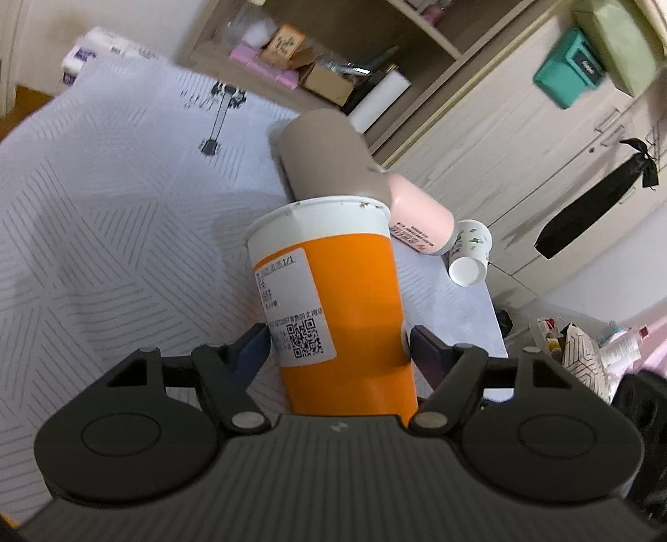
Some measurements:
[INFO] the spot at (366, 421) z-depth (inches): 2
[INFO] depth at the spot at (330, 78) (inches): 26
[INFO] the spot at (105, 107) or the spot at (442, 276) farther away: spot at (442, 276)
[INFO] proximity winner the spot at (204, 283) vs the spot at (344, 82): spot at (204, 283)
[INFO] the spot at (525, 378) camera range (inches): 3
